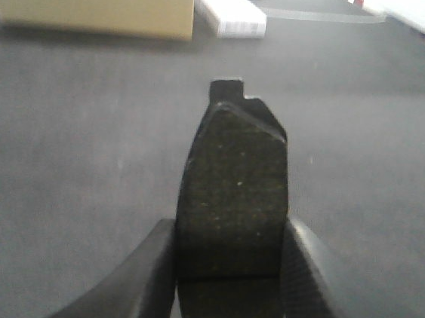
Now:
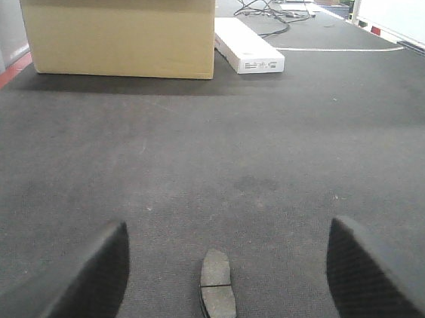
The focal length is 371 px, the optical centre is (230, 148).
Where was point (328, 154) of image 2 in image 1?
[306, 118]
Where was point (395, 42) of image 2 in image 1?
[377, 15]
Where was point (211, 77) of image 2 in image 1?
[190, 36]
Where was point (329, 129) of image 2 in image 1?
[308, 94]
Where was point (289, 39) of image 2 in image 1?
[271, 5]
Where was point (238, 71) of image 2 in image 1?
[219, 32]
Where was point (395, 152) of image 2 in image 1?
[372, 119]
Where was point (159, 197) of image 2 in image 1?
[131, 153]
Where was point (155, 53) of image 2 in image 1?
[130, 7]
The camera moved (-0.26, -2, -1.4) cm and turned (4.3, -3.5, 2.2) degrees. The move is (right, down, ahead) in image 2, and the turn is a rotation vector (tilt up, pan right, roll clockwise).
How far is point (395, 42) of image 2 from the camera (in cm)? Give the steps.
Match in image 1: (377, 15)
Lens distortion: small
Without the rotation = (377, 15) rotated by (-4.3, 3.5, -2.2) degrees = (395, 37)
Parallax in y = 37 - 42 = -5 px, too small to triangulate
Estimated depth ~ 149.0 cm
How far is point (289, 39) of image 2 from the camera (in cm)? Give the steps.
Match in image 1: (271, 5)
Lens distortion: small
Without the rotation = (271, 5) rotated by (-4.3, 3.5, -2.2) degrees = (288, 33)
Parallax in y = 33 - 39 = -6 px, too small to triangulate
Estimated depth ~ 146.0 cm
